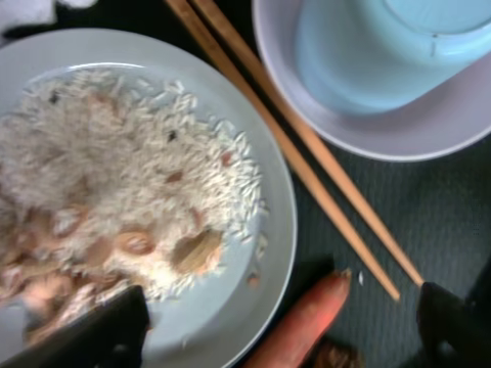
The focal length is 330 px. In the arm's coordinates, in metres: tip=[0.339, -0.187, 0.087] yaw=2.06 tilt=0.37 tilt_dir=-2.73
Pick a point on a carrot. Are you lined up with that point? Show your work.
Carrot: pixel (285, 348)
Where the gripper would land: (278, 233)
Offset right in the image: about 0.004 m
Offset up in the image: about -0.060 m
Image right, in the arm's axes = (cos(yaw), sin(yaw)) = (cos(2.06), sin(2.06)) = (-0.470, 0.883)
Image up, in the arm's axes = (-sin(yaw), cos(yaw)) = (-0.883, -0.470)
Move = offset right * image right + offset up * image up = 0.004 * (-0.470, 0.883) + (-0.060) * (-0.883, -0.470) = (0.051, 0.032) m
New position = tip + move = (0.339, -0.187) + (0.051, 0.032) = (0.390, -0.155) m
Distance to move = sqrt(0.051^2 + 0.032^2) = 0.060 m
Lined up (within 0.02 m)? 0.060 >= 0.02, so no
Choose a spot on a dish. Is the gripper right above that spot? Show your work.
Dish: pixel (423, 131)
Where the gripper would land: (278, 233)
Offset right in the image: about 0.064 m
Offset up in the image: about 0.053 m
Image right, in the arm's axes = (cos(yaw), sin(yaw)) = (cos(2.06), sin(2.06)) = (-0.470, 0.883)
Image up, in the arm's axes = (-sin(yaw), cos(yaw)) = (-0.883, -0.470)
Move = offset right * image right + offset up * image up = 0.064 * (-0.470, 0.883) + 0.053 * (-0.883, -0.470) = (-0.077, 0.032) m
New position = tip + move = (0.339, -0.187) + (-0.077, 0.032) = (0.262, -0.155) m
Distance to move = sqrt((-0.077)^2 + 0.032^2) = 0.083 m
Lined up (within 0.02 m)? 0.083 >= 0.02, so no
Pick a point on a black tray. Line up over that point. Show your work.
Black tray: pixel (476, 205)
Where the gripper would land: (278, 233)
Offset right in the image: about 0.114 m
Offset up in the image: about 0.014 m
Image right, in the arm's axes = (cos(yaw), sin(yaw)) = (cos(2.06), sin(2.06)) = (-0.470, 0.883)
Image up, in the arm's axes = (-sin(yaw), cos(yaw)) = (-0.883, -0.470)
Move = offset right * image right + offset up * image up = 0.114 * (-0.470, 0.883) + 0.014 * (-0.883, -0.470) = (-0.066, 0.094) m
New position = tip + move = (0.339, -0.187) + (-0.066, 0.094) = (0.273, -0.093) m
Distance to move = sqrt((-0.066)^2 + 0.094^2) = 0.115 m
Lined up before the move (within 0.02 m)? 0.115 >= 0.02, so no
